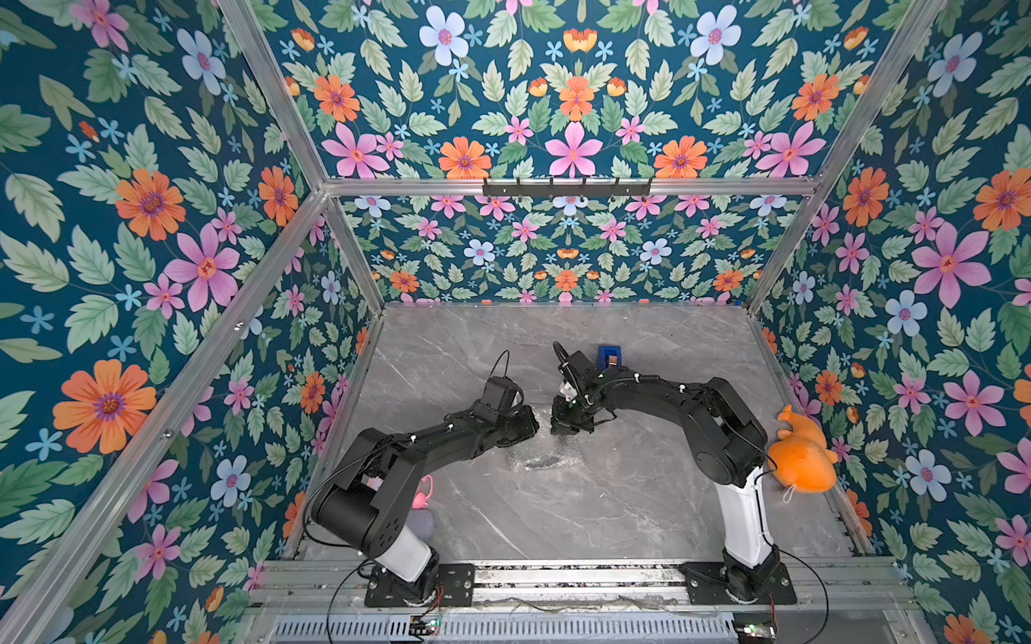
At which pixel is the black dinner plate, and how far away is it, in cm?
(547, 461), 88.6 cm
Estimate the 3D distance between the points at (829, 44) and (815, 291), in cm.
52.4
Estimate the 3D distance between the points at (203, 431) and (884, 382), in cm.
127.2
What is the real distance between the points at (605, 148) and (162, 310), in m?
0.86
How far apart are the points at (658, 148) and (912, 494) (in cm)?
86.4
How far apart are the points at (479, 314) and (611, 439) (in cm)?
54.7
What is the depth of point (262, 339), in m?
0.79
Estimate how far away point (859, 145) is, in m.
0.86
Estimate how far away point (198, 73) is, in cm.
63.8
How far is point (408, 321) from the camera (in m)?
1.19
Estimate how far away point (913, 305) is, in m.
0.73
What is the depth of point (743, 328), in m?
1.18
